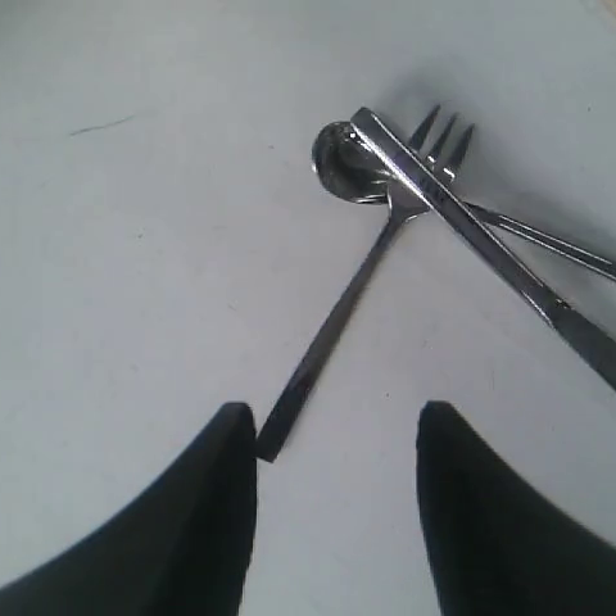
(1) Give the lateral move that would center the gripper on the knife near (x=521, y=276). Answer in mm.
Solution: 76 to the right
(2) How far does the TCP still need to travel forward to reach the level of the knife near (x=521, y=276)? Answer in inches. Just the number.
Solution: 5.4
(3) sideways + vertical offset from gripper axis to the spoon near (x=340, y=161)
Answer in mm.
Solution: 3 to the right and 28 up
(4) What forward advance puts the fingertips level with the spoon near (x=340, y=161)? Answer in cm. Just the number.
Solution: 14.9
